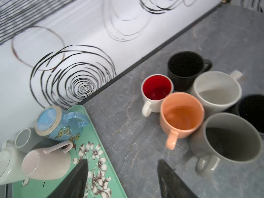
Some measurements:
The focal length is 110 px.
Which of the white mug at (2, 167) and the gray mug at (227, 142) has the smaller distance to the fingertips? the gray mug
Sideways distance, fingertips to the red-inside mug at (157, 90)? right 0.118 metres
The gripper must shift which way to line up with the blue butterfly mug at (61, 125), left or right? left
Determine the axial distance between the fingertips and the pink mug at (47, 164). 0.127 metres
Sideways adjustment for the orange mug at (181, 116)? right 0.175 metres
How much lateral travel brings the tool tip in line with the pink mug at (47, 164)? left 0.191 metres
